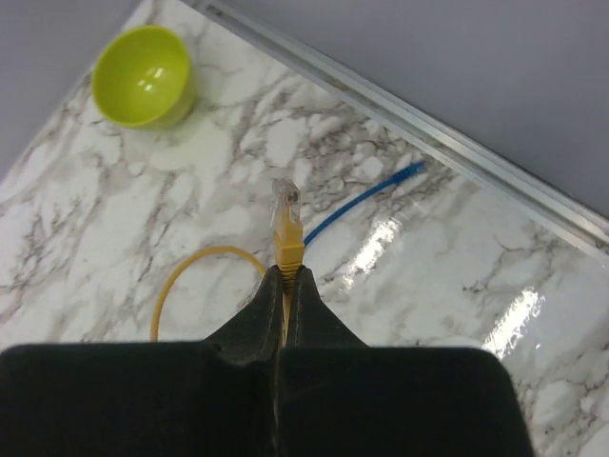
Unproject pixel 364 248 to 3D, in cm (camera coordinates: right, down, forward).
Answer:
(5.6, 1.8, 36.4)

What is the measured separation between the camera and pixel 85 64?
1.510 ft

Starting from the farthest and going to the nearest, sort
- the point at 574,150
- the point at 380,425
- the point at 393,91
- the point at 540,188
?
1. the point at 393,91
2. the point at 540,188
3. the point at 574,150
4. the point at 380,425

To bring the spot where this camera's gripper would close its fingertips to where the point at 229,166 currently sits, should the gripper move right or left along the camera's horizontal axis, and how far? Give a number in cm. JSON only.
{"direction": "left", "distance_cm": 7.8}

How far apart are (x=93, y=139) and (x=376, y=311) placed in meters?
0.384

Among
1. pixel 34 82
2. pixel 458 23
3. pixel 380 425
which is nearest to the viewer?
pixel 380 425

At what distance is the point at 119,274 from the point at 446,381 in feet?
1.437

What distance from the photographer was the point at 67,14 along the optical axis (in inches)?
16.15

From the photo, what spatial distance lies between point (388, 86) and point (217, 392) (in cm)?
39.1

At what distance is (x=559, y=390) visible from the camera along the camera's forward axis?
0.313m

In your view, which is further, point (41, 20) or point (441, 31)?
point (41, 20)

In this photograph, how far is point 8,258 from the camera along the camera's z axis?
441 millimetres

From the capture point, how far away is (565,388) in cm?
31.3

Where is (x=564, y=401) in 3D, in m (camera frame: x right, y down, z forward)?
(0.218, 0.144, 0.312)

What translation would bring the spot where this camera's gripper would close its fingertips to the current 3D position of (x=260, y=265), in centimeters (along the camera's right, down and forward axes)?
(-4.1, 1.5, 23.1)

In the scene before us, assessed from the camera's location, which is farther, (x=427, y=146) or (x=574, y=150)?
(x=427, y=146)

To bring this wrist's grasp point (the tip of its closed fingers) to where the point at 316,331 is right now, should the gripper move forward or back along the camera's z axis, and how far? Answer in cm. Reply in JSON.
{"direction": "back", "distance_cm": 6.4}

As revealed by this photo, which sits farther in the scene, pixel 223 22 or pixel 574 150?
pixel 223 22

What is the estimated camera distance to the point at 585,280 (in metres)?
0.323

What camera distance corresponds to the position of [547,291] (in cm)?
32.8

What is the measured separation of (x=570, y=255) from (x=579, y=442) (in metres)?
0.154

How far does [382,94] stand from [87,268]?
376 millimetres

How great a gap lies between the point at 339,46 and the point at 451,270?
0.250m

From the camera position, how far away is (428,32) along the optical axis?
28.5 centimetres

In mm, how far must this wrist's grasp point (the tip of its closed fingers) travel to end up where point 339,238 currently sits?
225

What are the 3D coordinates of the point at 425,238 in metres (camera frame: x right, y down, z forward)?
(0.113, 0.008, 0.355)

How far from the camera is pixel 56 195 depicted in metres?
0.443
